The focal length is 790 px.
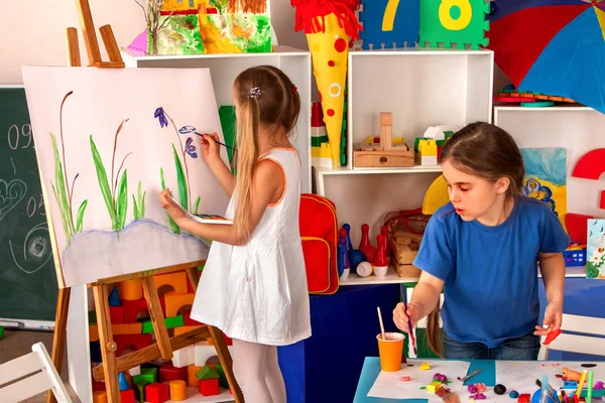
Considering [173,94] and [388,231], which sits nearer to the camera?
[173,94]

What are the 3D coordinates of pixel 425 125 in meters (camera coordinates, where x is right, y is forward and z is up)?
(0.49, 3.15, 0.30)

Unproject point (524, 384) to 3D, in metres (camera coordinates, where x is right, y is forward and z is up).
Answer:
(0.47, 1.66, -0.39)

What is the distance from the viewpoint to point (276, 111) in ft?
7.58

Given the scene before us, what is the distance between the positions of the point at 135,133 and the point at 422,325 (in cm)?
135

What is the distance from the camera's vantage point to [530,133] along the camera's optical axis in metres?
3.15

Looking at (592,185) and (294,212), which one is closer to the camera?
(294,212)

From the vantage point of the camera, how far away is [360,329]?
9.57 ft

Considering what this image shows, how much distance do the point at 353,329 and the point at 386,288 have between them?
0.21 meters

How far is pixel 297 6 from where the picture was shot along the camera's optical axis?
9.10 ft

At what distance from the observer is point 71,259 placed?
2301 millimetres

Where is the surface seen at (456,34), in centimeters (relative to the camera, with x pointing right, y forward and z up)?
(56, 289, 61)

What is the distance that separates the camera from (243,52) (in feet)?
8.96

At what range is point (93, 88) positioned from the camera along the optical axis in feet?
7.67

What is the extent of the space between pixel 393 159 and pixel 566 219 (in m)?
0.78

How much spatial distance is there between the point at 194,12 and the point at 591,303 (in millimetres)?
1773

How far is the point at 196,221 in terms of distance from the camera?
7.92 feet

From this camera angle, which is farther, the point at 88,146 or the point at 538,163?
the point at 538,163

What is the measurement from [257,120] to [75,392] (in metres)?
1.57

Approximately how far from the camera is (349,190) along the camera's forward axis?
10.4ft

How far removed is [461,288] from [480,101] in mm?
1163
